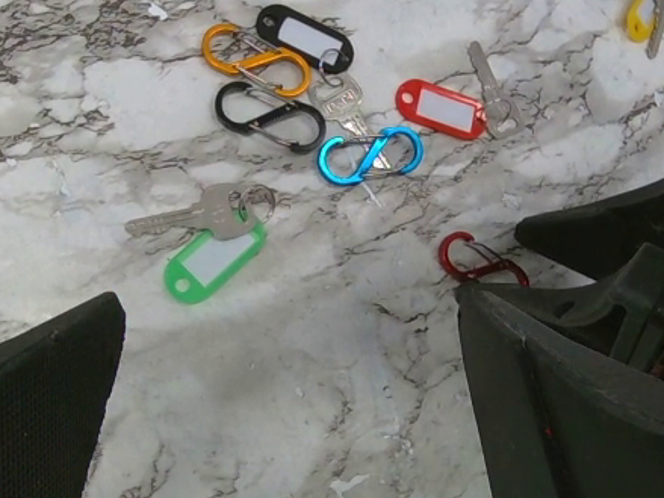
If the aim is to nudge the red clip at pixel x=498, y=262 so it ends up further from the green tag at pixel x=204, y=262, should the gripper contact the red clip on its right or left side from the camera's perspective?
Left

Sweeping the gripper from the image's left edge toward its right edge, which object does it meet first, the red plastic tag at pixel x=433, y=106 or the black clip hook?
The black clip hook

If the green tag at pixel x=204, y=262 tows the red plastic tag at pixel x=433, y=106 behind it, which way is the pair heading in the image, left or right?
Left

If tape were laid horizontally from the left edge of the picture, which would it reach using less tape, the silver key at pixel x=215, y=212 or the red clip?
The silver key

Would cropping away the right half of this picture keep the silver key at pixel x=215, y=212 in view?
Yes

